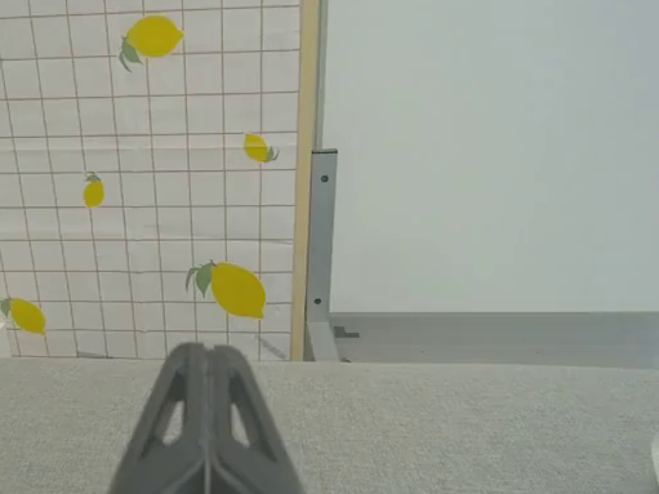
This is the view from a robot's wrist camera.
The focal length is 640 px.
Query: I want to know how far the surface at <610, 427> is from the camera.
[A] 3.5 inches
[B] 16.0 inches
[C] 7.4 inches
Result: B
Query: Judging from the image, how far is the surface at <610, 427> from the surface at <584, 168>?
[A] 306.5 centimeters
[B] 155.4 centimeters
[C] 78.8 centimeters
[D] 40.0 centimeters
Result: C
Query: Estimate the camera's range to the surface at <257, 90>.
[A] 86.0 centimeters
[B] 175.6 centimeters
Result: A
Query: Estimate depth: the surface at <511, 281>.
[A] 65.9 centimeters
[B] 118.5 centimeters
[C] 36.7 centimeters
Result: B
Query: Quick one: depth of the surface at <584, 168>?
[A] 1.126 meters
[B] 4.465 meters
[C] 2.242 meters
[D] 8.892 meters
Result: A
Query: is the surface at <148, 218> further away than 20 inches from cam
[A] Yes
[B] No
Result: A
